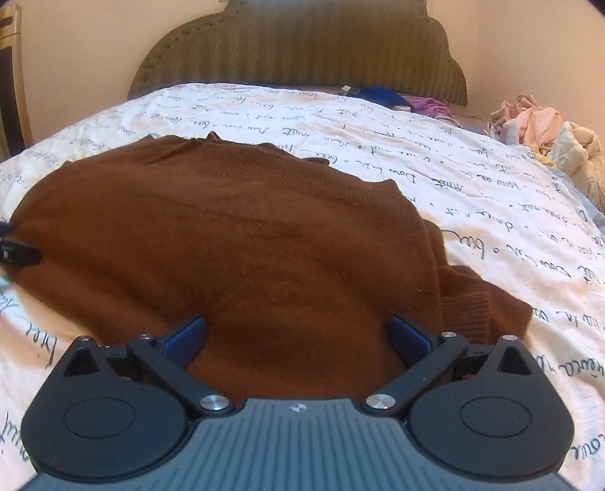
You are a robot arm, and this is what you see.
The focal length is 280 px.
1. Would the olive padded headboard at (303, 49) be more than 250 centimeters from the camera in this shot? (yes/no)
no
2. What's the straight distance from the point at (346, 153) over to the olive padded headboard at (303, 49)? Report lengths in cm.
approx. 99.6 centimeters
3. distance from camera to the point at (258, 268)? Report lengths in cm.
approx. 16.7 centimeters
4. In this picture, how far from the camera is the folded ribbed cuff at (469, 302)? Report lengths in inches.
approx. 5.7 inches
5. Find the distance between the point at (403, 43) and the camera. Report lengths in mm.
approx. 1171 millimeters
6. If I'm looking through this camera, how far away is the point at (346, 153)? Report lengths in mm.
approx. 365 millimeters
